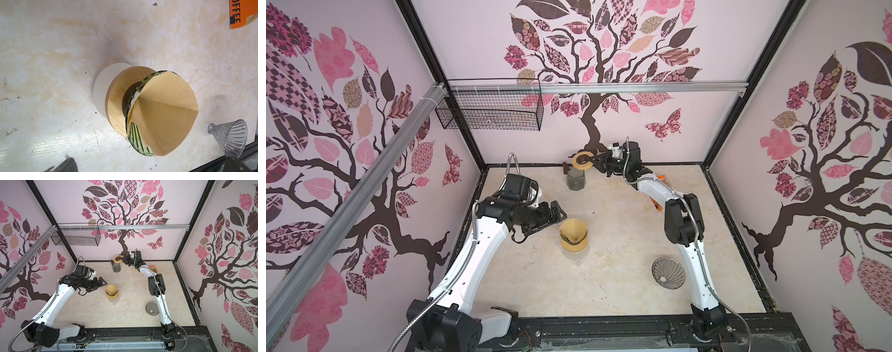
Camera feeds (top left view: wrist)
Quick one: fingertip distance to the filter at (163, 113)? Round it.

5 inches

